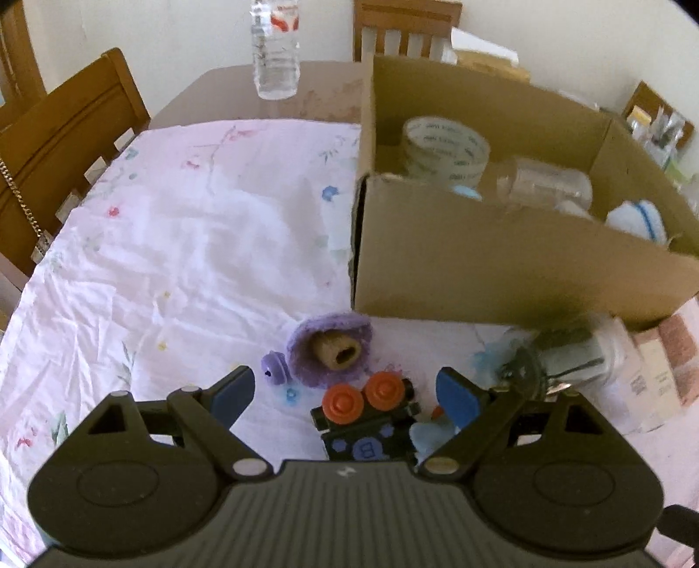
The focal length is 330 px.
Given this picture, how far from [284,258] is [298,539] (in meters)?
0.204

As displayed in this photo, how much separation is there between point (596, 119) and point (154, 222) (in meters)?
0.464

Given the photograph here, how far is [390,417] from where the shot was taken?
145mm

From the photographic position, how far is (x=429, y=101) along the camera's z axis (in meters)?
0.271

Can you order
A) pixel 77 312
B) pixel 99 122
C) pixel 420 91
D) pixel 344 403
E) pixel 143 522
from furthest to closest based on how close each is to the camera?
1. pixel 99 122
2. pixel 420 91
3. pixel 77 312
4. pixel 344 403
5. pixel 143 522

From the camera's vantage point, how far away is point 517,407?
0.080 meters

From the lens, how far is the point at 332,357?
6.20 inches

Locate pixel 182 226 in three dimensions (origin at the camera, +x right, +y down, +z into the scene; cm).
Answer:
(-13.7, -5.7, 24.5)

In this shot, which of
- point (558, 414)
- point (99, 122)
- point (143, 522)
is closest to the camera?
point (143, 522)

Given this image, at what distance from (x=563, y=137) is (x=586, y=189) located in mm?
83

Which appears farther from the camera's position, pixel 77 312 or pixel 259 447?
pixel 77 312

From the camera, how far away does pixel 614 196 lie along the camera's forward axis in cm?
25.7

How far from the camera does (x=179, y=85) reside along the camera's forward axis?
3.567ft

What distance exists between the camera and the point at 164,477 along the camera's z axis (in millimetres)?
49

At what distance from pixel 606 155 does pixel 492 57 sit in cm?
25.9

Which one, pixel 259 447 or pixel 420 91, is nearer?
pixel 259 447

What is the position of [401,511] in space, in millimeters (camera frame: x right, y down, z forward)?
(10, 37, 46)

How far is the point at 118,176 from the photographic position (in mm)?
291

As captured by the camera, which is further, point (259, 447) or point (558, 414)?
point (259, 447)

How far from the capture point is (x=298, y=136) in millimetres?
322

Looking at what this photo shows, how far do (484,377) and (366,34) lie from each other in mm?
1229

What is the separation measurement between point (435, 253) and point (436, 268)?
13 mm

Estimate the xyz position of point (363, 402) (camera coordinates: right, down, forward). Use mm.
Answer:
(8, 51, 147)
